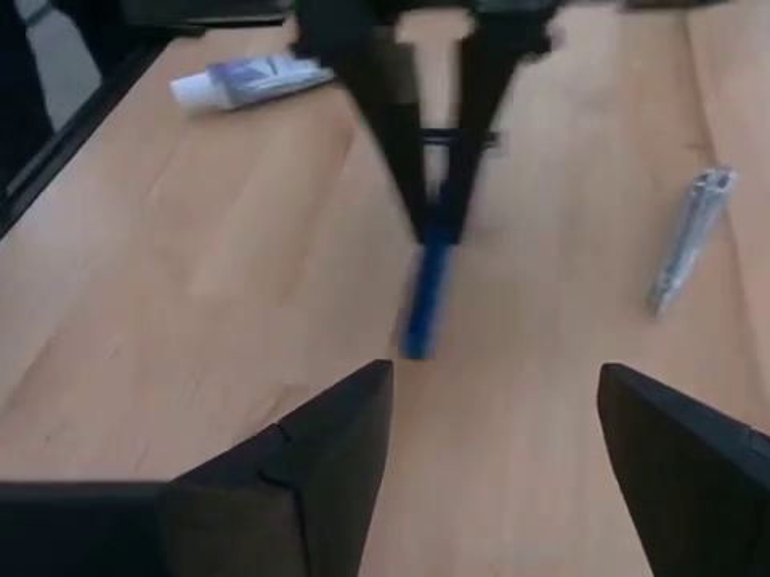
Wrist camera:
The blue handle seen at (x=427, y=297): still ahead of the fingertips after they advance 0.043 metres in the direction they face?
Yes.
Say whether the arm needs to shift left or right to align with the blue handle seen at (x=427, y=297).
Left.
